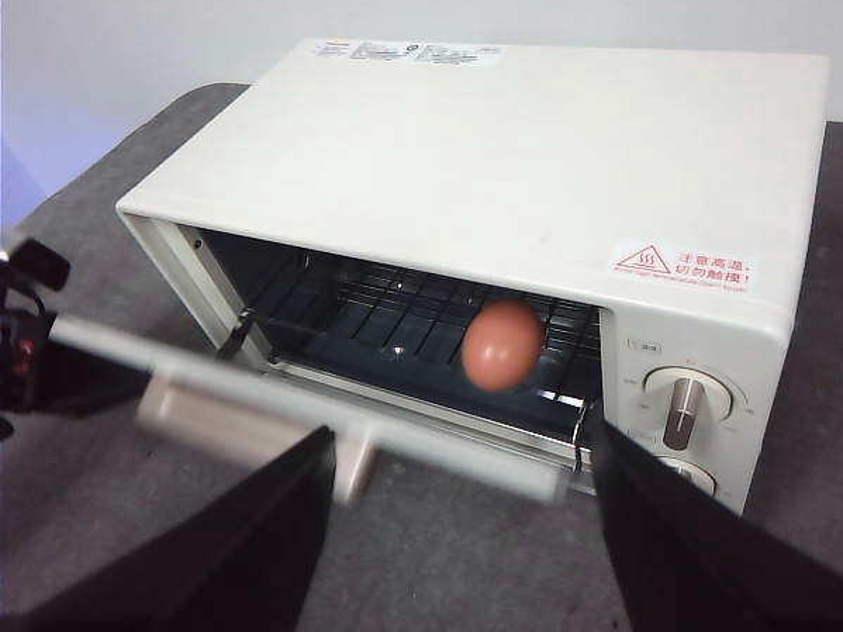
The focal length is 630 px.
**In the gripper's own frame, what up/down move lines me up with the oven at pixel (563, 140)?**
The gripper should go 1.0in up.

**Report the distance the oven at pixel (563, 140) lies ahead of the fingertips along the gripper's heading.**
Around 9.2in forward.

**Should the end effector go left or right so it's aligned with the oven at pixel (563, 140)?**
Confirmed: right.

